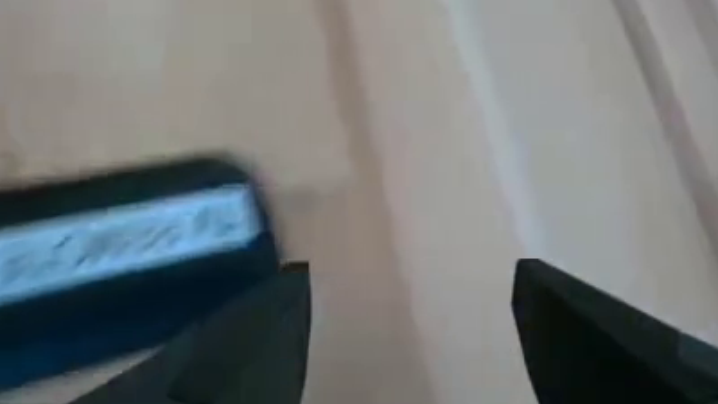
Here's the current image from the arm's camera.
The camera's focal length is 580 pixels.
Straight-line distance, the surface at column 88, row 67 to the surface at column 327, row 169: 0.064 meters.
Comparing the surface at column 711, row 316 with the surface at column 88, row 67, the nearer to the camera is the surface at column 88, row 67.
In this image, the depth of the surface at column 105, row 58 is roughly 0.143 meters.
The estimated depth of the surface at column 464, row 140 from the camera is 0.172 meters.
